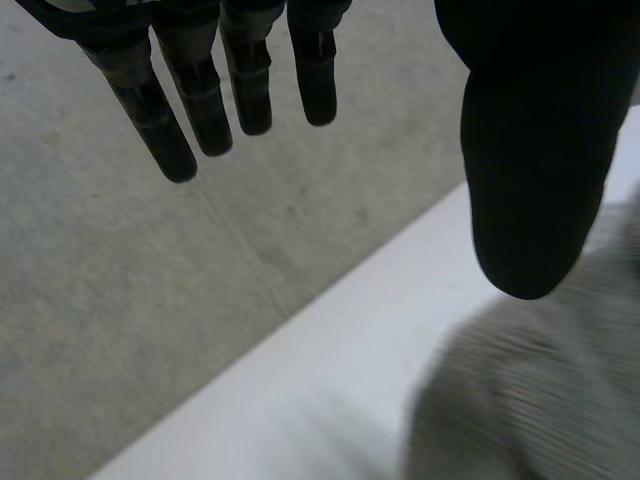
More than 100 cm between the camera and the point at x=143, y=222?
No.

More than 100 cm between the camera and the point at x=148, y=437?
No.

More than 40 cm between the camera and the point at x=285, y=27?
Yes.

More than 100 cm between the camera and the point at x=162, y=395?
No.

More than 22 cm between the camera and the point at x=193, y=460?
Yes.

